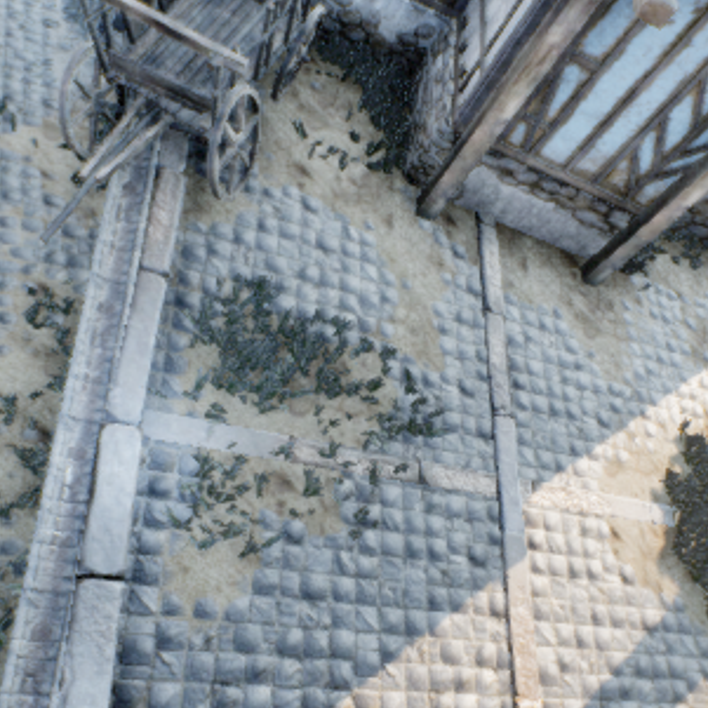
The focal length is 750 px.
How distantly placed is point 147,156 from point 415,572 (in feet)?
17.1

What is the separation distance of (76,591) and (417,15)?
8.20 meters

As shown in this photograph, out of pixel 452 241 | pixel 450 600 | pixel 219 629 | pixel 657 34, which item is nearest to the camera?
pixel 219 629

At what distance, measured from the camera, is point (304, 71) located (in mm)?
10200

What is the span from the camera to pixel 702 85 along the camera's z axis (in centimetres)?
829

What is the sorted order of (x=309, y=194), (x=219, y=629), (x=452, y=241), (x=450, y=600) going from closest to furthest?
(x=219, y=629) → (x=450, y=600) → (x=309, y=194) → (x=452, y=241)

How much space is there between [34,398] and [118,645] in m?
3.20

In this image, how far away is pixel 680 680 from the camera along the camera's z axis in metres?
7.82

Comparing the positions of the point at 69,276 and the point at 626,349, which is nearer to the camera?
the point at 69,276

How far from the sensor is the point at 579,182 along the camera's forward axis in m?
9.59

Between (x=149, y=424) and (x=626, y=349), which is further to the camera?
(x=626, y=349)

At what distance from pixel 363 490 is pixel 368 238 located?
3235mm

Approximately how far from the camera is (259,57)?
830 centimetres

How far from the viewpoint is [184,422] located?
23.3ft

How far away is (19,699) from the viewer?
18.1 ft

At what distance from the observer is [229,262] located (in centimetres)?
823

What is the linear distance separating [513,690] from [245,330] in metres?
4.45

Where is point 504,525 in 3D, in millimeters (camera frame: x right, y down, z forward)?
(1647, 1864, 7862)

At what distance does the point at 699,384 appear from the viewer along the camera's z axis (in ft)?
34.2

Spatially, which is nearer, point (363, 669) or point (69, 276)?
point (363, 669)

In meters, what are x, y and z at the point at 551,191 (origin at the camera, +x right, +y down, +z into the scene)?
(2.61, -2.07, 9.78)

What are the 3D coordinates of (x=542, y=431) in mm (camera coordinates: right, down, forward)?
(2284, 951, 8801)

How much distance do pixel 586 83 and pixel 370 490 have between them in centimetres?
509
